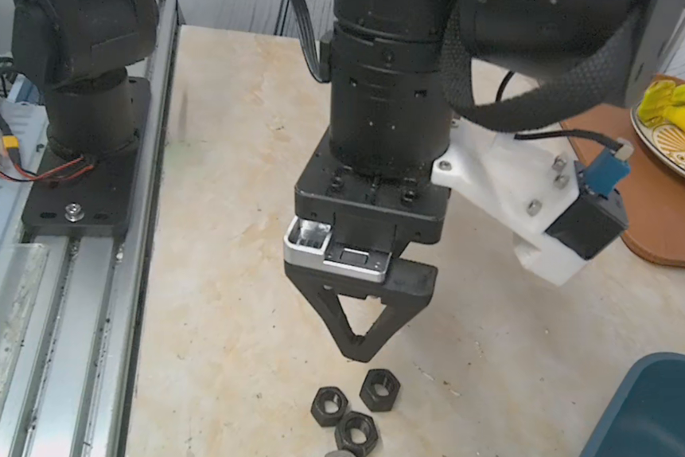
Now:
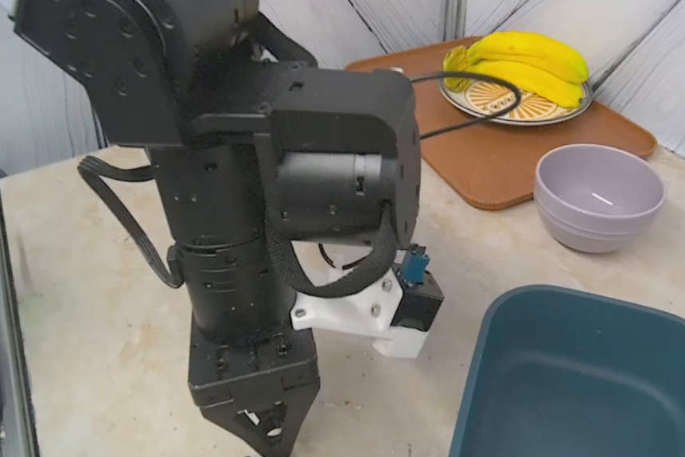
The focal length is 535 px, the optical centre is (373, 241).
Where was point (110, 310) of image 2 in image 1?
[246, 187]
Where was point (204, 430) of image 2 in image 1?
[299, 339]
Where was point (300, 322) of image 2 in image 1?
moved
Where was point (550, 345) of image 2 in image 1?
[678, 430]
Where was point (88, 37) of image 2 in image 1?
moved
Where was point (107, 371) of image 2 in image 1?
[227, 242]
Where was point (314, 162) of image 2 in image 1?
moved
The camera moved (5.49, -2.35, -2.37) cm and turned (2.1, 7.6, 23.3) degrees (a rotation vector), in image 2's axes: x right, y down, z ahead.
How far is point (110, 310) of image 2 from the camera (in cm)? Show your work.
Same point in image 1: (246, 187)
Lens distortion: small
Without the rotation = (246, 187) rotated by (-2.1, -7.6, -23.3) degrees = (163, 276)
Parallax in x = 163 − 110 = 53 px
Pixels from centre = 163 − 373 = -210 px
Depth = (focal length × move right − pixels from centre × move ahead) ÷ parallax = (535 × 5.49 − (-210) × (-2.37)) ÷ 53 = (2937.15 − 497.7) ÷ 53 = 2439.45 ÷ 53 = 46.0 cm
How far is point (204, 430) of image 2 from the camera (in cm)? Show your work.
Same point in image 1: (299, 339)
Lens distortion: small, but non-square pixels can throw off triangulation
Depth by eye ≈ 37.9 cm
